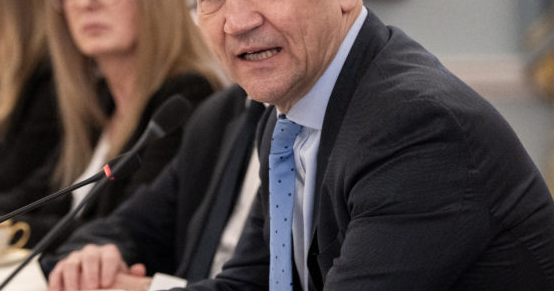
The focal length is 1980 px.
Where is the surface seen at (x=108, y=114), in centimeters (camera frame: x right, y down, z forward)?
(-51, -9, 603)

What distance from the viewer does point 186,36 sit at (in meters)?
5.50

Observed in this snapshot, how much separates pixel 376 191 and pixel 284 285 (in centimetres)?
59

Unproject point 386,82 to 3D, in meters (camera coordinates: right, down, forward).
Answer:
(0.15, -0.08, 2.64)

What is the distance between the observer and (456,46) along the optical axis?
8.47m

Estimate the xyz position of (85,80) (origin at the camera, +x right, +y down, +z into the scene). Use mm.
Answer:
(-588, -200, 6091)

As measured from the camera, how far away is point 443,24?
8.44m

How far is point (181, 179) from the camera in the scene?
176 inches

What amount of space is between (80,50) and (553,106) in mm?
2785

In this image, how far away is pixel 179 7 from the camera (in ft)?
18.1

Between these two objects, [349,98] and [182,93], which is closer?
[349,98]

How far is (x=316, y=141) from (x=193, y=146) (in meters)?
1.63

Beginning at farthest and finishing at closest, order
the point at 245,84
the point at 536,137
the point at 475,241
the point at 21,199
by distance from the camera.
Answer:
1. the point at 536,137
2. the point at 21,199
3. the point at 245,84
4. the point at 475,241

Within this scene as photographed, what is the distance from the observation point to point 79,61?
6.11 m

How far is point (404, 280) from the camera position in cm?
237

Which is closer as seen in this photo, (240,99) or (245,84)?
(245,84)

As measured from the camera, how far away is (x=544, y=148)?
27.2 ft

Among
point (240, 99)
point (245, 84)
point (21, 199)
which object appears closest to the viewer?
point (245, 84)

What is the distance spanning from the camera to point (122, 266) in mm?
3991

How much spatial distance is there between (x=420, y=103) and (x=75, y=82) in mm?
3631

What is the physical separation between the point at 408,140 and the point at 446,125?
0.17 feet

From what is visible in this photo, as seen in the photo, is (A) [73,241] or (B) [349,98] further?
(A) [73,241]

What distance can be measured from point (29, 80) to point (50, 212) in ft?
3.44
